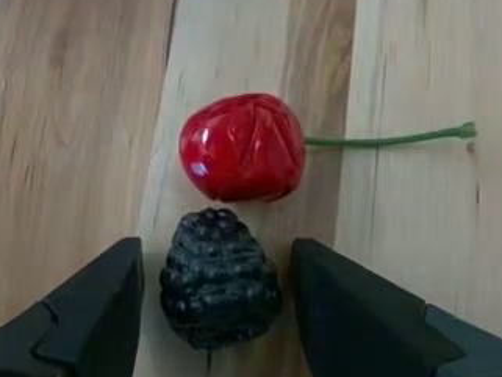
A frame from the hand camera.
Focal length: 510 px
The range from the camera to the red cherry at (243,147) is 9.8 centimeters.
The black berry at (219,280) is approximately 2.2 centimeters in width.
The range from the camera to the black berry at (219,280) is 9.5 centimeters.
